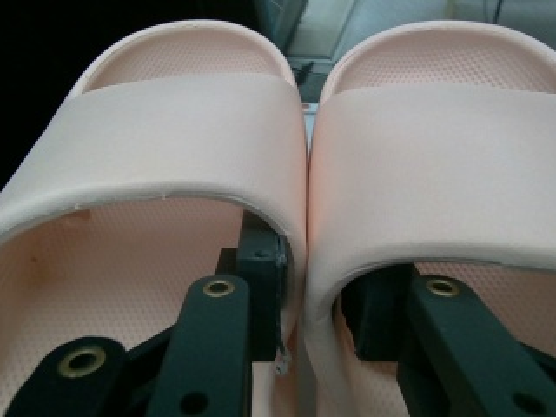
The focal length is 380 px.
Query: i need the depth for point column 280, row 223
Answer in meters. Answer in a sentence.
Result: I'd say 0.091 m.
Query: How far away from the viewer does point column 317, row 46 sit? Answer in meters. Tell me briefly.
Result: 1.796 m from the camera.
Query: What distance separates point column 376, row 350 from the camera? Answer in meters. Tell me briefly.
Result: Looks like 0.084 m.
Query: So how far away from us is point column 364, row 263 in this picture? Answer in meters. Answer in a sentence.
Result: Point column 364, row 263 sits about 0.080 m away.
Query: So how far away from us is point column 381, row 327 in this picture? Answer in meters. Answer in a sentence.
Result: It's roughly 0.082 m from the lens.
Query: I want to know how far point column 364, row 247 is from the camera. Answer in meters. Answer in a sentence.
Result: I'd estimate 0.080 m.
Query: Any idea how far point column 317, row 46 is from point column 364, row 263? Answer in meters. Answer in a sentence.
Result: It's about 1.895 m.
